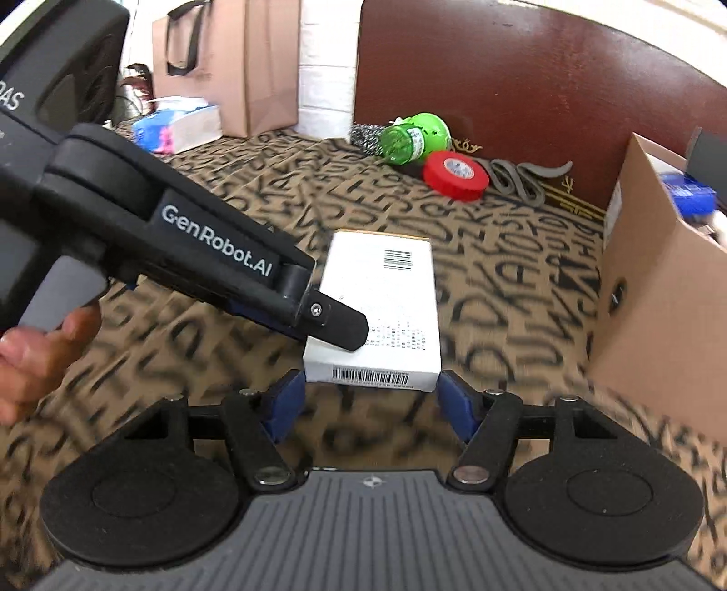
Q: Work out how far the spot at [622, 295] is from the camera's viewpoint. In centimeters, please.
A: 16.4
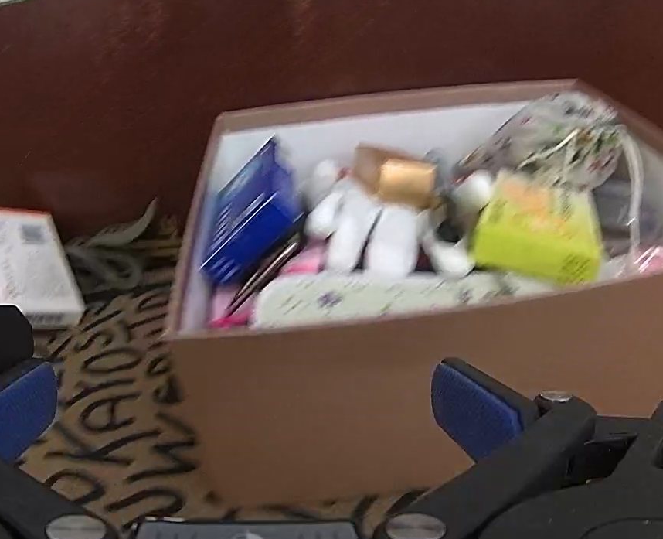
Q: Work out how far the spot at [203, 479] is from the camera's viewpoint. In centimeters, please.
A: 28.8
